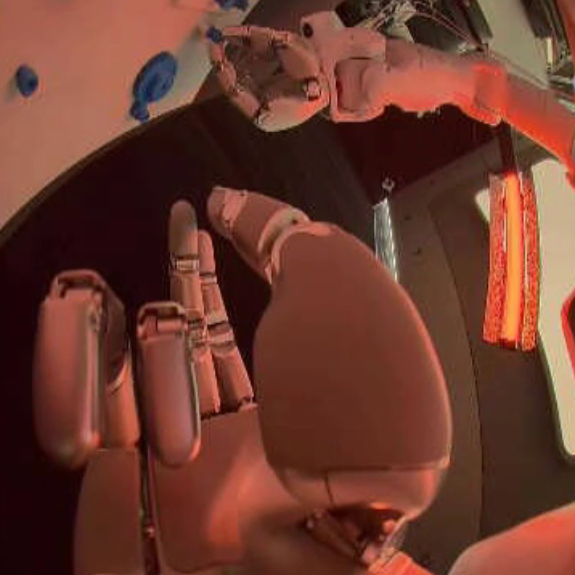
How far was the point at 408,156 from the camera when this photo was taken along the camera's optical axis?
242.7cm

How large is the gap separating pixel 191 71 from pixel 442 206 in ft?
8.955

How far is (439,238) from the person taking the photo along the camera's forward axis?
2.007 meters

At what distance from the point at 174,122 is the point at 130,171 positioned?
0.410ft

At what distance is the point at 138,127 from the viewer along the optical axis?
242mm

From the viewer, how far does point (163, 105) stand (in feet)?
0.807

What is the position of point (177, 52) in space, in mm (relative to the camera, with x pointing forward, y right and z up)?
(175, -123, 227)

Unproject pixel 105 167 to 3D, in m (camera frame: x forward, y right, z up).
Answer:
(0.204, -0.240, 0.131)

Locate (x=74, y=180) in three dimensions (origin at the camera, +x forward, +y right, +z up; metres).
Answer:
(0.167, -0.256, 0.106)

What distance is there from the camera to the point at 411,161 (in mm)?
2446

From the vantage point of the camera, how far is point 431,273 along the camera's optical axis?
1931 millimetres

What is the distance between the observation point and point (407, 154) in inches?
95.46

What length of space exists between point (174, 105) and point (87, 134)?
17.9 centimetres

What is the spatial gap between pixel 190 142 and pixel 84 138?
0.747 feet

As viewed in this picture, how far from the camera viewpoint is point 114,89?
5.30 inches

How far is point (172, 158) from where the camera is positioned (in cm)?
31.1
